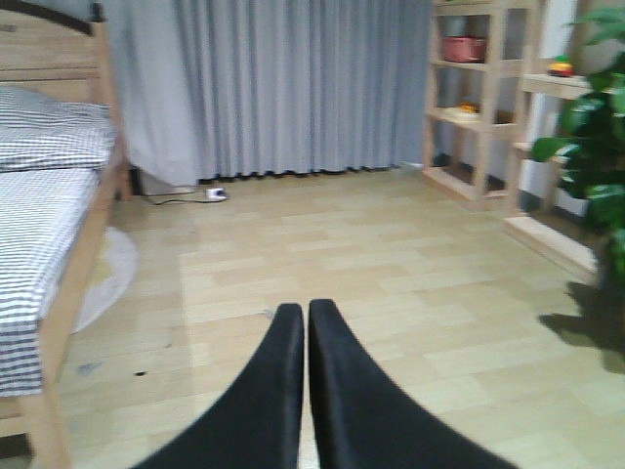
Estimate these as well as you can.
The point at (x=432, y=281) lies at roughly two hundred six centimetres from the camera.
Between the point at (x=146, y=334) and the point at (x=432, y=281), the distance is one hundred sixteen centimetres.
The picture puts the point at (x=30, y=242) at a depth of one hundred twenty-six centimetres.
The range from the camera to the point at (x=347, y=395) is eight centimetres.
